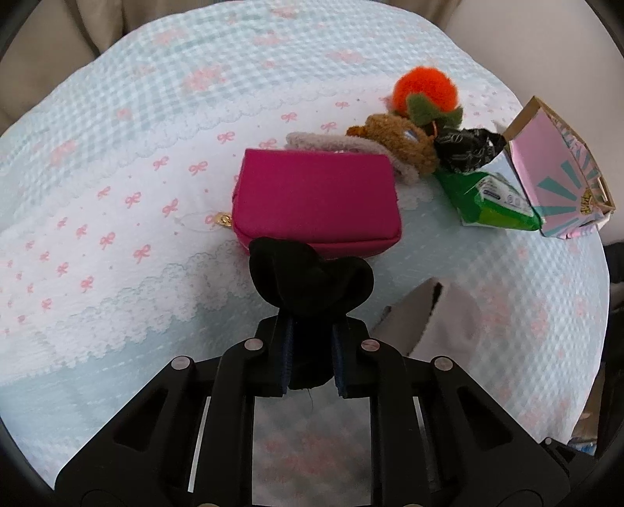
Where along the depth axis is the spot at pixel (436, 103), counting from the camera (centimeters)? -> ~18.3 centimeters
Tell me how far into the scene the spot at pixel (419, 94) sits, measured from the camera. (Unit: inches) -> ~7.2 inches
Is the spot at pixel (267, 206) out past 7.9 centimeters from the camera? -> yes
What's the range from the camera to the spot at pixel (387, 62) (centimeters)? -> ~27.3 centimeters
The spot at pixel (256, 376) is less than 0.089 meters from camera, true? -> yes
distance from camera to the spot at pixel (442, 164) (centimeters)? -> ~17.4 centimeters
